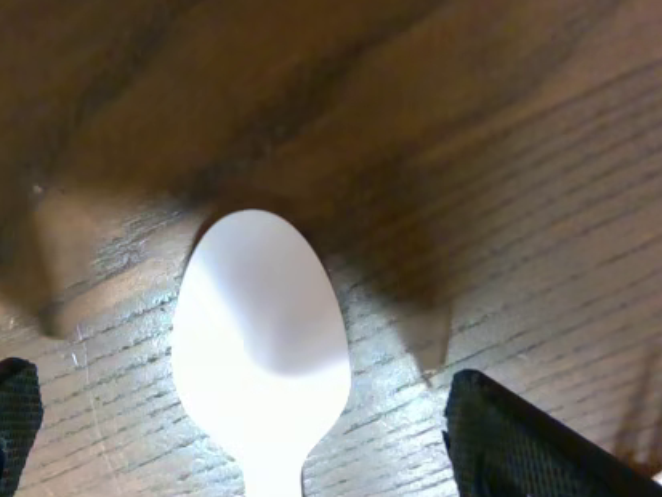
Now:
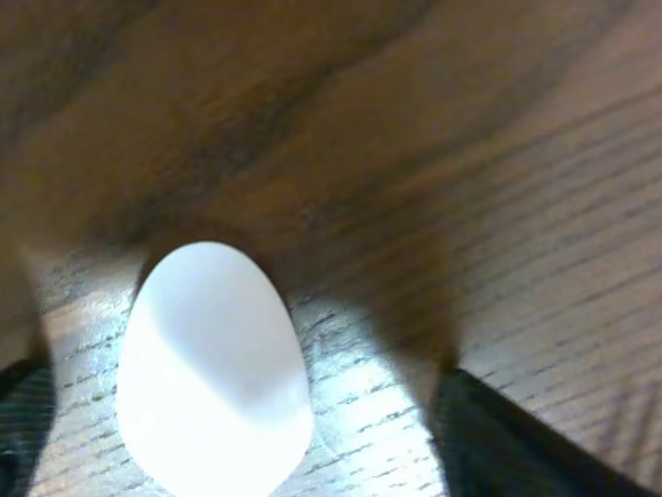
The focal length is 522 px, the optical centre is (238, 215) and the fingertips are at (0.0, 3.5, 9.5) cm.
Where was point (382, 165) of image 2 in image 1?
[411, 135]
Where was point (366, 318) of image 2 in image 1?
[397, 280]
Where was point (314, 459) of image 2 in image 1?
[353, 418]
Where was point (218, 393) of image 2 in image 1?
[261, 355]
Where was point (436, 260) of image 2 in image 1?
[463, 223]
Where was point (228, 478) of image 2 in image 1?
[273, 430]
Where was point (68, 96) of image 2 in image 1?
[127, 81]
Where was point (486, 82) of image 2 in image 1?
[506, 55]
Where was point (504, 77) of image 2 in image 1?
[522, 50]
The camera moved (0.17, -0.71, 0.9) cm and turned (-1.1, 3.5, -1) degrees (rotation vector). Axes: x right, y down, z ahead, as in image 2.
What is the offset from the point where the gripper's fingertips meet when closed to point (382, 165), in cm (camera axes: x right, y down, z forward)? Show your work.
Same point in image 1: (411, 135)
Lens distortion: small
With the camera's turn undone = (411, 135) rotated by (1.1, -3.5, 1) degrees = (378, 129)
Parallax in y = 129 - 165 = -36 px
Pixels from centre = 129 - 215 = -86 px
Depth = (focal length * move down - pixels from centre * move ahead) / parallax = (522 * (-0.71) - (-86) * 0.9) / (-36) = (-370.62 - (-77.4)) / (-36) = -293.22 / (-36) = 8.1 cm
Right of the camera = (x - centre x) * depth / focal length = (382 - 238) * 8.1 / 522 = 2.2 cm
Down from the camera = (y - centre y) * depth / focal length = (165 - 215) * 8.1 / 522 = -0.8 cm
From the fingertips = (right, down, depth) - fingertips = (2.2, -0.8, 8.1) - (0.0, 3.5, 9.5) = (2.2, -4.3, -1.4) cm
Is that point where the fingertips would close? no
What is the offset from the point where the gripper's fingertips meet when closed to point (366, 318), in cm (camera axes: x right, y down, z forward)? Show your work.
Same point in image 1: (397, 280)
Lens distortion: small
With the camera's turn undone = (397, 280) rotated by (1.1, -3.5, 1) degrees = (361, 271)
Parallax in y = 271 - 318 = -47 px
Pixels from centre = 271 - 215 = 56 px
Depth = (focal length * move down - pixels from centre * move ahead) / parallax = (522 * (-0.71) - 56 * 0.9) / (-47) = (-370.62 - 50.4) / (-47) = -421.02 / (-47) = 9.0 cm
Right of the camera = (x - centre x) * depth / focal length = (366 - 238) * 9.0 / 522 = 2.2 cm
Down from the camera = (y - centre y) * depth / focal length = (318 - 215) * 9.0 / 522 = 1.8 cm
From the fingertips = (right, down, depth) - fingertips = (2.2, 1.8, 9.0) - (0.0, 3.5, 9.5) = (2.2, -1.7, -0.5) cm
Is that point where the fingertips would close? maybe
